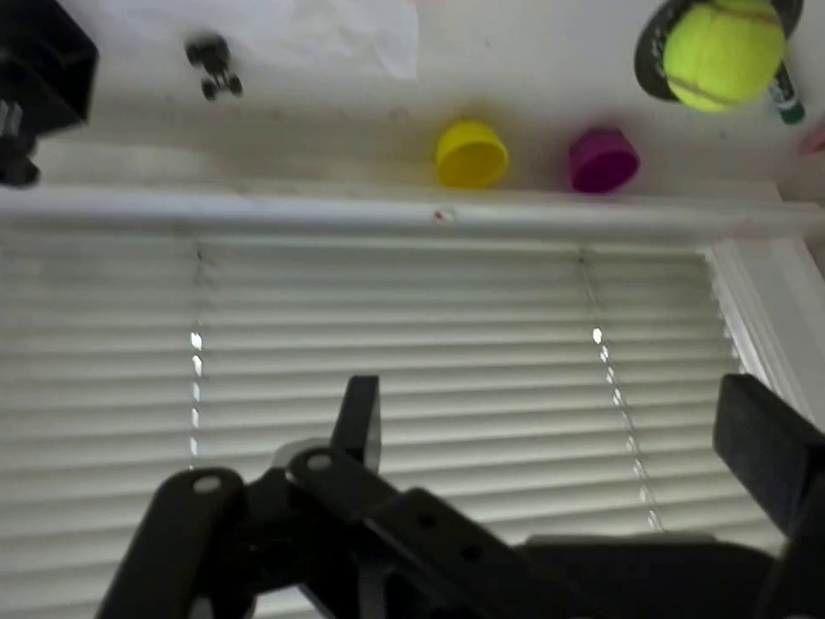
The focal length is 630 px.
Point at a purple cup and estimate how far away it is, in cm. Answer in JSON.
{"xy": [604, 161], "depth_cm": 54.5}
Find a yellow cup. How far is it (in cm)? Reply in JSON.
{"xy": [472, 155], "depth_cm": 51.4}
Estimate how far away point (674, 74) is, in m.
0.41
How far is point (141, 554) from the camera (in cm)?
9.1
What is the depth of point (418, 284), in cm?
55.4
